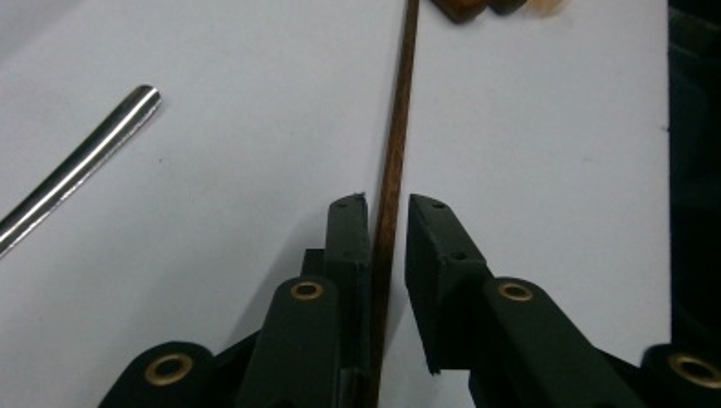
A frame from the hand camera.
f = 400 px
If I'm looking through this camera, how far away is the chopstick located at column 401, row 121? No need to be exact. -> approximately 14 centimeters
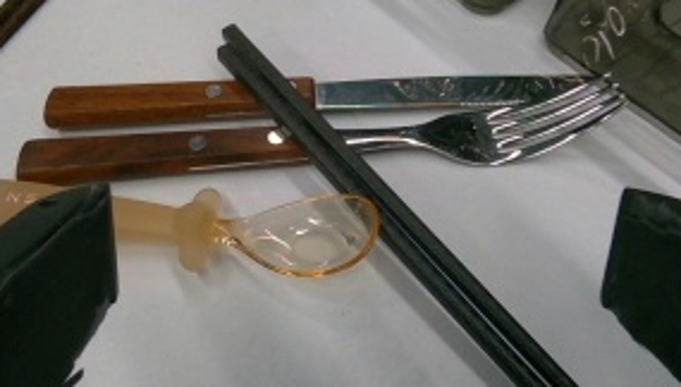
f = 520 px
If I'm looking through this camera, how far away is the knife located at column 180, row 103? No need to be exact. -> approximately 18 centimeters
